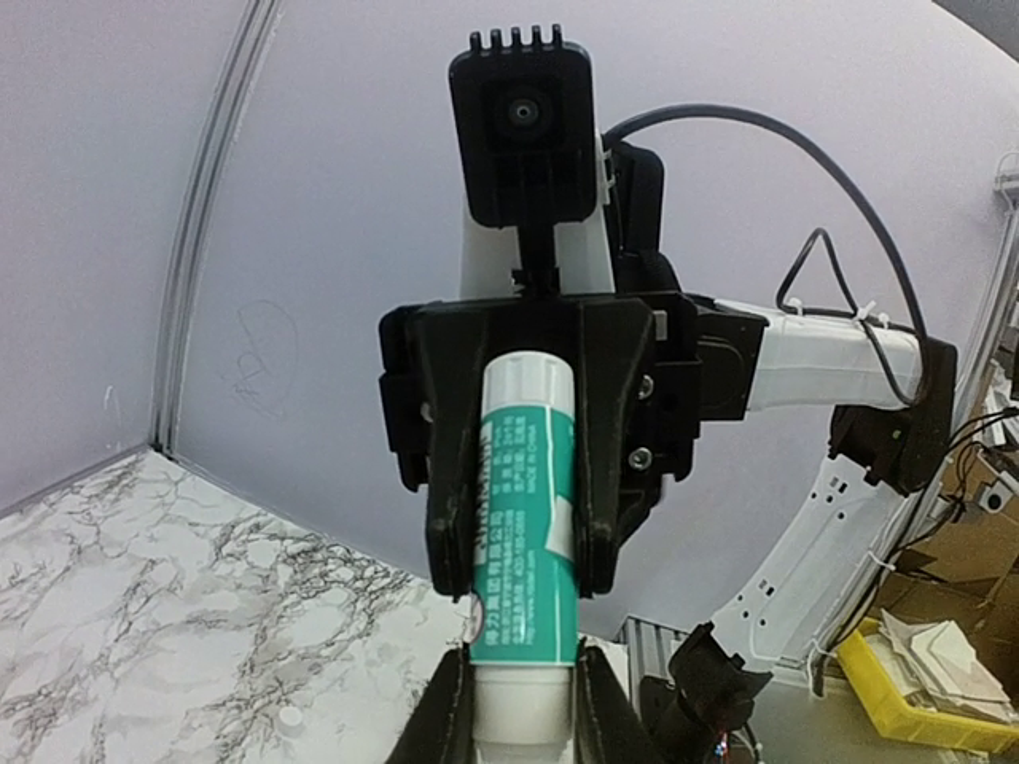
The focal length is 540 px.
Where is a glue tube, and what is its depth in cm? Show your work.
Pixel: (526, 584)
Edge pixels: (475, 557), (572, 557)
Apparent span = 572 - 475 = 97 px
Physical span ~ 1.7 cm
Distance from the camera = focal length * physical span / apparent span = 540 * 1.7 / 97 = 9.5 cm
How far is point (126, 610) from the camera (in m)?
0.383
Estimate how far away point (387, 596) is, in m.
0.562
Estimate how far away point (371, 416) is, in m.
0.655
